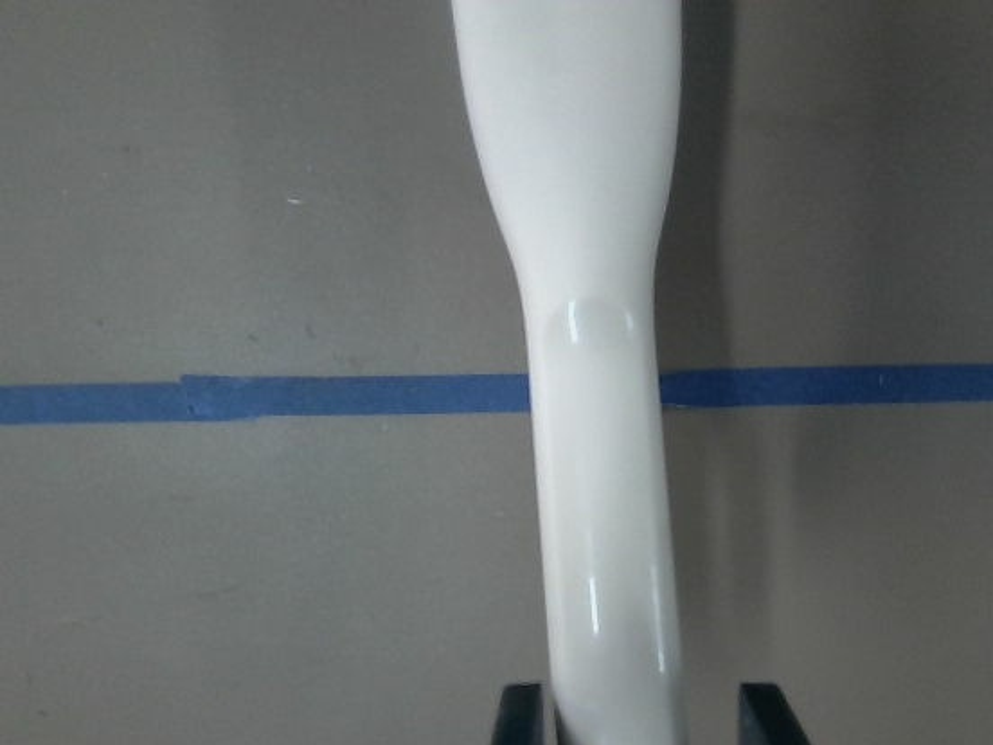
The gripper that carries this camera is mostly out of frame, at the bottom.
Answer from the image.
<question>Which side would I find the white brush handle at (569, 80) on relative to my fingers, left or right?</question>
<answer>Left.</answer>
